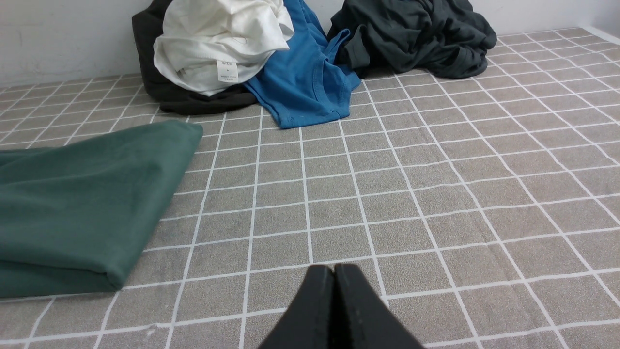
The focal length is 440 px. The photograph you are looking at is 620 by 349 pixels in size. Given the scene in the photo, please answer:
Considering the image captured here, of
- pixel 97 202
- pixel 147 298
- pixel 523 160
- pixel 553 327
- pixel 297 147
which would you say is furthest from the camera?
pixel 297 147

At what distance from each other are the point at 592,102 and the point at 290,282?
1.461 ft

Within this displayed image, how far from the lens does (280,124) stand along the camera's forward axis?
1.780 ft

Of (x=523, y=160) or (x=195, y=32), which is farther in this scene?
(x=195, y=32)

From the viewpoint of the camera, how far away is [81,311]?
325 mm

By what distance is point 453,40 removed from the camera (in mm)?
645

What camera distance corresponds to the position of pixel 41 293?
338 mm

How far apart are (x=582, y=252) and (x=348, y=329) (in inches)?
12.59

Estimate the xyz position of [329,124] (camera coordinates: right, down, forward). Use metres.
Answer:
(0.012, -0.071, 0.540)

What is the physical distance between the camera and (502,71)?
0.64 meters

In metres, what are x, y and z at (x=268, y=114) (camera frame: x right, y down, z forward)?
(-0.067, -0.090, 0.576)

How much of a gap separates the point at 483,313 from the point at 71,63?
733 mm

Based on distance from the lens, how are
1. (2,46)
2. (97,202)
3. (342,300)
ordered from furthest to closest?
(2,46) → (97,202) → (342,300)

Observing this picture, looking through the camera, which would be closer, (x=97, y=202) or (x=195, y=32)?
(x=97, y=202)

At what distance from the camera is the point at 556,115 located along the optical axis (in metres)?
0.52

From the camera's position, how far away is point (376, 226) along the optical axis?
1.241 ft

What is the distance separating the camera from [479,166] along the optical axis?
1.455ft

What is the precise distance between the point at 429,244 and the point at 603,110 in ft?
1.06

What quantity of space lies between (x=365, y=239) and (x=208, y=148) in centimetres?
23.9

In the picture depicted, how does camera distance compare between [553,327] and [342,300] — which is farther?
[553,327]

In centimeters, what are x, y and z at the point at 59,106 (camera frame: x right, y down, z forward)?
(-38.5, -11.3, 65.4)

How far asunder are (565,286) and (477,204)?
0.10 m

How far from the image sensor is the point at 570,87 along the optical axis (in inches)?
22.67
